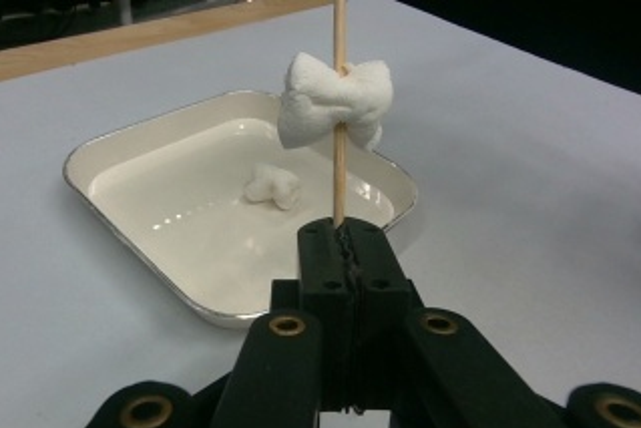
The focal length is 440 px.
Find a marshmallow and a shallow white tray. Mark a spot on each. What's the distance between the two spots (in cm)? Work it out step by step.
Marshmallow: at (276, 185), depth ≈ 24.4 cm
Shallow white tray: at (161, 175), depth ≈ 25.1 cm
Offset across the image ≈ 6.7 cm
Depth offset = 25.1 - 24.4 = 0.7 cm
Distance = √(offset across the image² + depth offset²) = √(6.7² + 0.7²) = 6.7 cm
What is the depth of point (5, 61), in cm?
36.3
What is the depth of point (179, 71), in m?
0.345
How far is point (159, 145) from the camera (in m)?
0.266
